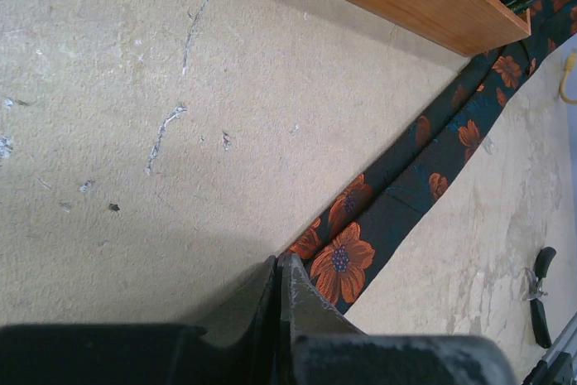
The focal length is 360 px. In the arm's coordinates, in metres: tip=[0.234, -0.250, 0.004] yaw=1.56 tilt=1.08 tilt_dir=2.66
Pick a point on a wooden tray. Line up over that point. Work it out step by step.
Wooden tray: pixel (472, 26)
Where the gripper would land: (272, 261)
Error right in the picture ≈ 0.150 m
Error up in the picture ≈ 0.155 m
Picture right, in the arm's axes = (cos(yaw), sin(yaw)) = (cos(1.56), sin(1.56)) = (0.011, 1.000)
Picture up, in the arm's axes = (-sin(yaw), cos(yaw)) = (-1.000, 0.011)
Move = error right × picture right + error up × picture up = 0.150 × (0.011, 1.000) + 0.155 × (-1.000, 0.011) = (-0.153, 0.152) m
Goal = tip + move = (0.234, -0.250) + (-0.153, 0.152) = (0.081, -0.098) m
Length of the move = √((-0.153)² + 0.152²) = 0.216 m
Already lined up (within 0.02 m)? 0.216 ≥ 0.02, so no
